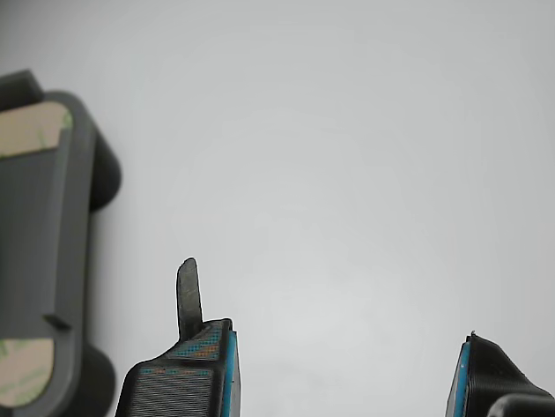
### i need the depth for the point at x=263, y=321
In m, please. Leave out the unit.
0.287

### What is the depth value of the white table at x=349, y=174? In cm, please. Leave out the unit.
31.5

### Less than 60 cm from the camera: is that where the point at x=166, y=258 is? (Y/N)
Y

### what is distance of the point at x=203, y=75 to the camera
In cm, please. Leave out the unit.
36.0

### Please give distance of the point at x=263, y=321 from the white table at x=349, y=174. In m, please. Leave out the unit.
0.089

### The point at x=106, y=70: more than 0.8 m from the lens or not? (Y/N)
N

